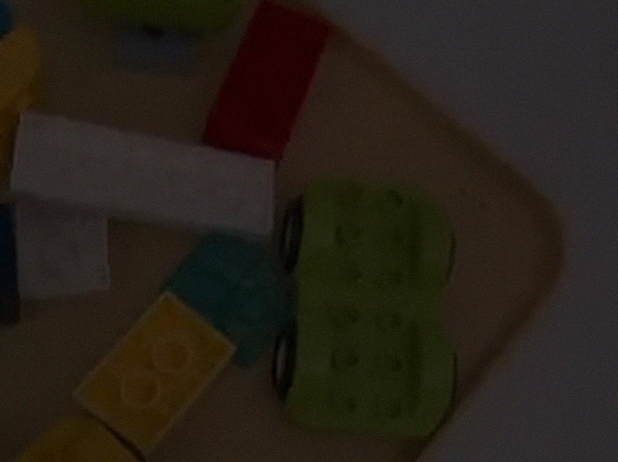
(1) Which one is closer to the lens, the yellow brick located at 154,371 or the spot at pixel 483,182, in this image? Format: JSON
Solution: {"answer": "yellow brick located at 154,371"}
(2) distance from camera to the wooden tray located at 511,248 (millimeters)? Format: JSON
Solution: {"answer_mm": 357}
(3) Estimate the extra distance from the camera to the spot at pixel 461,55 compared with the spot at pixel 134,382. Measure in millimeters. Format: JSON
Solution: {"answer_mm": 116}
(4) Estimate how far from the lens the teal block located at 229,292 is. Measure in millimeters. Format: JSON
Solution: {"answer_mm": 310}
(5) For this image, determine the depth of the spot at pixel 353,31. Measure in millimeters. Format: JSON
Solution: {"answer_mm": 375}
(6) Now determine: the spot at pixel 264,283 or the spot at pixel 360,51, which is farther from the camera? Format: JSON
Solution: {"answer": "spot at pixel 360,51"}
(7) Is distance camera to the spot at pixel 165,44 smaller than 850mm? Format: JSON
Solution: {"answer": true}
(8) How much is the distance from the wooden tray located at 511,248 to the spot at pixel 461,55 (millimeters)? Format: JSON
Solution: {"answer_mm": 97}
